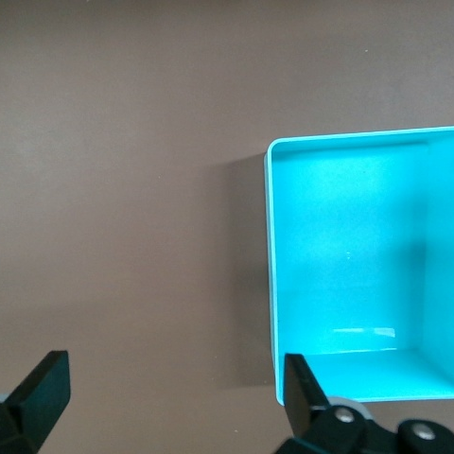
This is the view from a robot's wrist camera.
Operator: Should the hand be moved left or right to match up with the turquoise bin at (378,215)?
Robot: I'm going with right.
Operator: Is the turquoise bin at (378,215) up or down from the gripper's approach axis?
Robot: Move the gripper up.
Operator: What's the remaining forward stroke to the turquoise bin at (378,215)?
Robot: The turquoise bin at (378,215): 13.4in.
